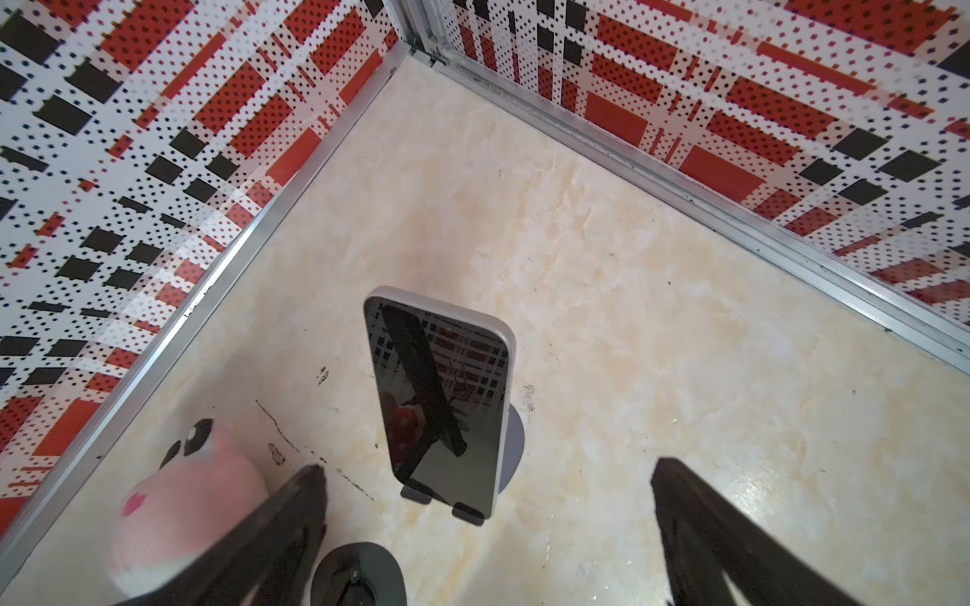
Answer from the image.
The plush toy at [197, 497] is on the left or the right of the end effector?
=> I'm going with left.
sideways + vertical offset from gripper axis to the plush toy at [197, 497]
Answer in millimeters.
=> Shift 201 mm to the left and 134 mm down.
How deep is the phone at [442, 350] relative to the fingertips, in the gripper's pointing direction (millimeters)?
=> Approximately 58 mm.
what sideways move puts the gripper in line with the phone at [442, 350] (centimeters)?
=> Maybe 1.9 cm to the left.
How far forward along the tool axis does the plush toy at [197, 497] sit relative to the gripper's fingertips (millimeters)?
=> The plush toy at [197, 497]: 90 mm.
